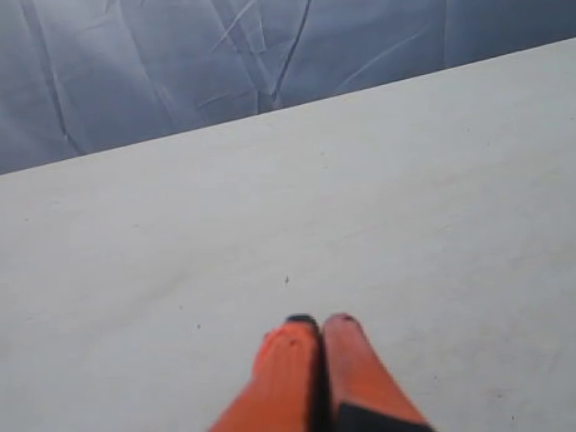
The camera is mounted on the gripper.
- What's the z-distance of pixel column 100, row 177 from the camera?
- 669 millimeters
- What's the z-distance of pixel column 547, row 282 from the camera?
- 512 millimeters
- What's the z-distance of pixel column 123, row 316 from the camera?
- 548 millimeters
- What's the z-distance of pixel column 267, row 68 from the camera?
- 828 millimeters
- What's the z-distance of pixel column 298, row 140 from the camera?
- 670 millimeters
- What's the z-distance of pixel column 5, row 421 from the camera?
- 499 millimeters
